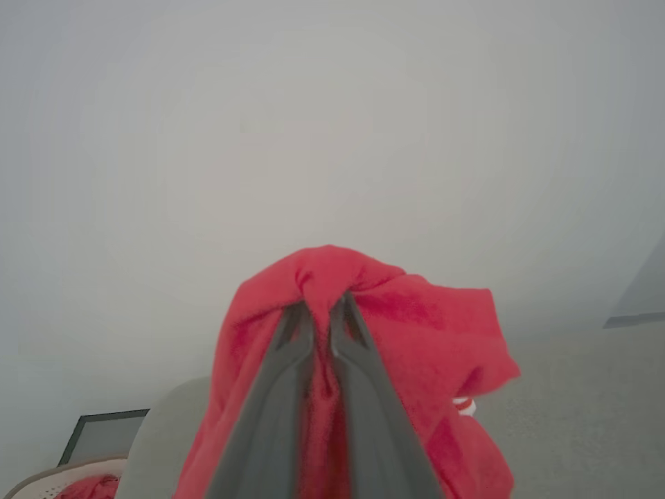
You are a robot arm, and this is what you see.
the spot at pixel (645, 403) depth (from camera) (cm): 44.7
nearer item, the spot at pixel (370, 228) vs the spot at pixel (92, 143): spot at pixel (92, 143)
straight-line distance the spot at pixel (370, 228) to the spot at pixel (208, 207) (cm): 24.7
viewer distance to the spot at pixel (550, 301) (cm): 67.7
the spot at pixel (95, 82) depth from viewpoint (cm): 37.4
